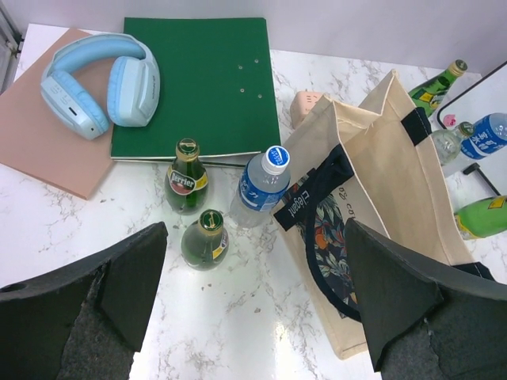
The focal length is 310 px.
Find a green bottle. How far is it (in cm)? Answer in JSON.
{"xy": [481, 219], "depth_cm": 56.2}
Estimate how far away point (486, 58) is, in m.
0.803
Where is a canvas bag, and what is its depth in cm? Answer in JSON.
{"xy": [365, 164], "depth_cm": 46.3}
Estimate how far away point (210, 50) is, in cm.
60.0
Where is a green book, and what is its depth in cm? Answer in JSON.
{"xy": [217, 91], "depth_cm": 56.7}
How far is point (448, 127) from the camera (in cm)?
70.9
